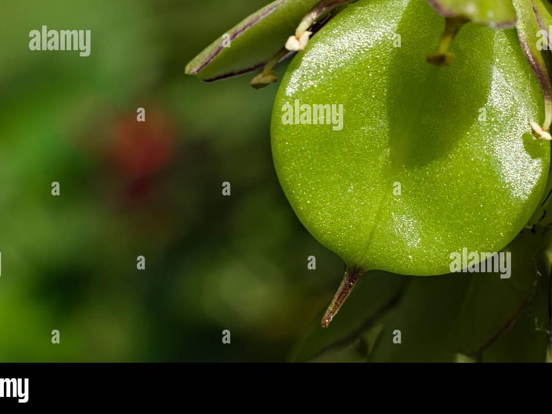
the green seed pod @ (407, 139) depth from viewpoint (centimetres)	6.4
pixel (405, 302) depth from viewpoint (centimetres)	7.9
the dried style tip @ (342, 293) depth from viewpoint (centimetres)	6.5
pixel (366, 336) depth from viewpoint (centimetres)	8.0
pixel (321, 206) depth from viewpoint (centimetres)	6.4
pixel (490, 196) depth from viewpoint (centimetres)	6.3
line length the green seed pod @ (407, 139) to the dried style tip @ (342, 293) (centimetres)	0.9
